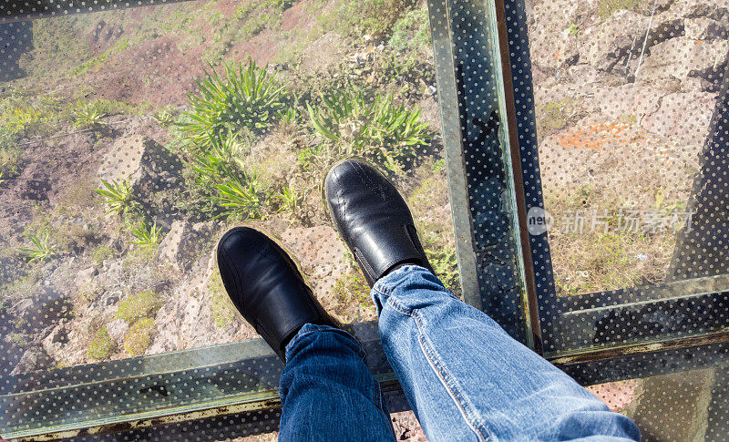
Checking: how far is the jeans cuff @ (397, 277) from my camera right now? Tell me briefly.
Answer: The camera sees the jeans cuff @ (397, 277) at a depth of 40.5 in.
